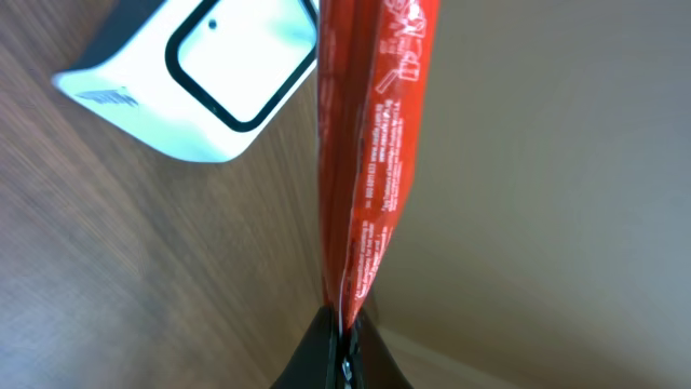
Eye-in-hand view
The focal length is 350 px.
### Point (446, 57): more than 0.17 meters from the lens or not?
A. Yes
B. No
A

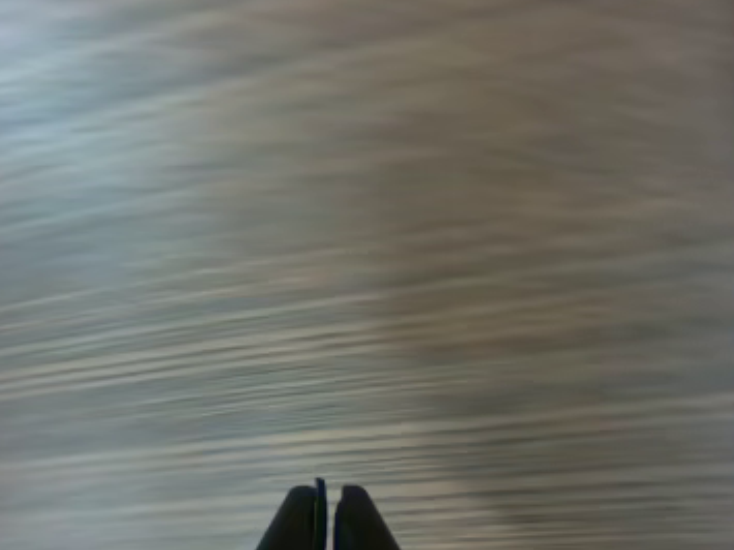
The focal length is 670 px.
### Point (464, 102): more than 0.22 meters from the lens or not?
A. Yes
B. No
B

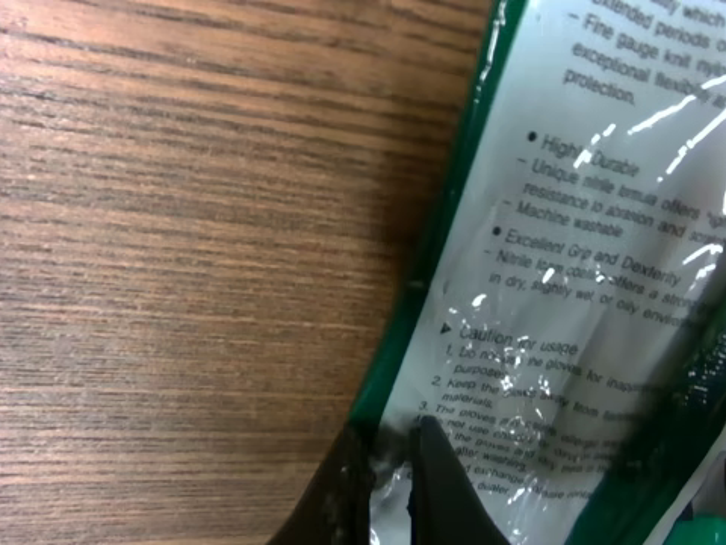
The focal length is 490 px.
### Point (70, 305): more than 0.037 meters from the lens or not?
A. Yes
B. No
A

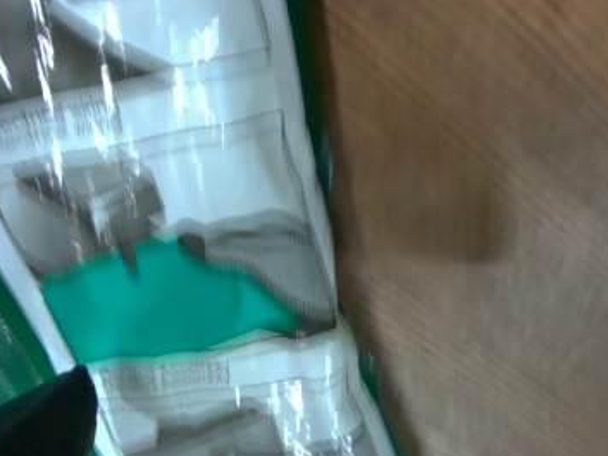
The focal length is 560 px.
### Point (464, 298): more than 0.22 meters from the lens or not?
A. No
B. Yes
A

